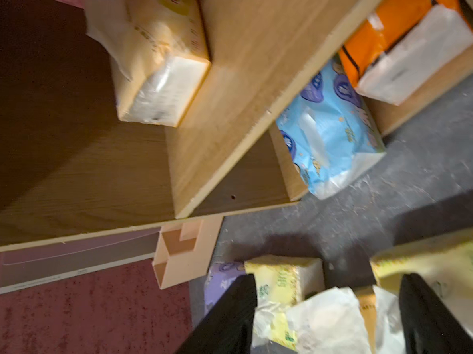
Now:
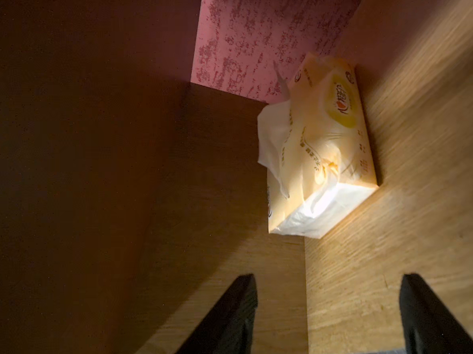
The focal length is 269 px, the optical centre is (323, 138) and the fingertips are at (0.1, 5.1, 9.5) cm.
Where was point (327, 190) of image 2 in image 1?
[164, 66]
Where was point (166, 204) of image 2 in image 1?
out of view
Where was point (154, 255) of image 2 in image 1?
out of view
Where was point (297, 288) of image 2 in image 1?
[160, 173]
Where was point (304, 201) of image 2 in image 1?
[146, 80]
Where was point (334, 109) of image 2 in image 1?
out of view
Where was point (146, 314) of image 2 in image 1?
out of view
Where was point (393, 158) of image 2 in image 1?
[219, 37]
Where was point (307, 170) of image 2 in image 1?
[145, 52]
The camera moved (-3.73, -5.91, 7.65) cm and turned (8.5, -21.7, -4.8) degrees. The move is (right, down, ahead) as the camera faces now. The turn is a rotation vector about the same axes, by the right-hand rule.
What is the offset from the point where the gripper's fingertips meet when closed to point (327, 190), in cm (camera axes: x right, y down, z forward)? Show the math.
In image 1: (164, 66)
Lens distortion: small, but non-square pixels can throw off triangulation
Estimated depth ~ 17.8 cm
Right of the camera ~ 0.2 cm
Down from the camera ~ 3.2 cm
Offset = (right, down, depth) - fingertips = (0.2, 3.2, 17.8) - (0.1, 5.1, 9.5) = (0.1, -1.9, 8.3) cm
If I closed now, would that point be between the fingertips? no
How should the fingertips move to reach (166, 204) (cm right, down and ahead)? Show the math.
In image 1: out of view, so can't triangulate
Estimated depth ~ 24.1 cm
Right of the camera ~ -14.1 cm
Down from the camera ~ 5.6 cm
Offset = (right, down, depth) - fingertips = (-14.1, 5.6, 24.1) - (0.1, 5.1, 9.5) = (-14.2, 0.5, 14.6) cm
If I closed now, would that point be between the fingertips? no
